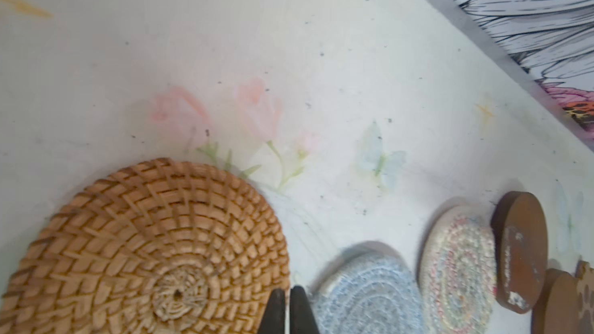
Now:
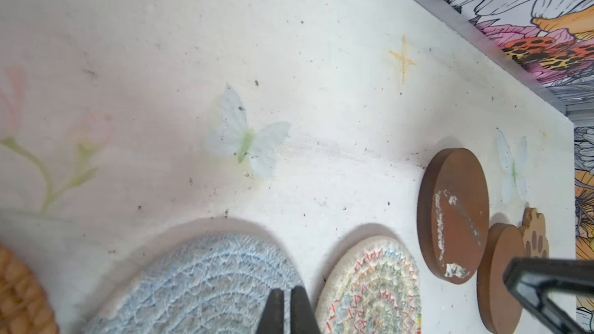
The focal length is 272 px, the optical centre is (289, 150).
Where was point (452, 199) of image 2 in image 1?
[518, 236]
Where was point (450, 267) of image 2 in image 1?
[513, 295]
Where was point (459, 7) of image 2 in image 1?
[528, 69]
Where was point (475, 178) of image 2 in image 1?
[537, 221]
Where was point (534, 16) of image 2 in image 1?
out of view
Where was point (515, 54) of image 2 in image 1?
[574, 114]
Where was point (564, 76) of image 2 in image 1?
out of view
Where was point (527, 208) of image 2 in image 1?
[580, 261]
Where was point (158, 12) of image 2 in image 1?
[343, 68]
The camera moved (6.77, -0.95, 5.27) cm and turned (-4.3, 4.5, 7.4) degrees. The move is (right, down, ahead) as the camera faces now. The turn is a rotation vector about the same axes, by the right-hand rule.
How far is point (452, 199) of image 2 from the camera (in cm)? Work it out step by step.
Match in image 1: (518, 236)
Lens distortion: small
Corrected for the turn = (518, 236) rotated by (4.3, -4.5, -7.4) degrees = (488, 183)
Shift in x = 488 − 452 = 36 px
Pixels from centre = 488 − 289 = 199 px
Depth = (focal length × move right − pixels from centre × move ahead) ÷ shift = (272 × 6.77 − 199 × 5.27) ÷ 36 = (1841.44 − 1048.73) ÷ 36 = 792.71 ÷ 36 = 22.0 cm
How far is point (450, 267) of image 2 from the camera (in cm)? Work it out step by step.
Match in image 1: (513, 295)
Lens distortion: small, but non-square pixels can throw off triangulation
Depth ≈ 21.9 cm
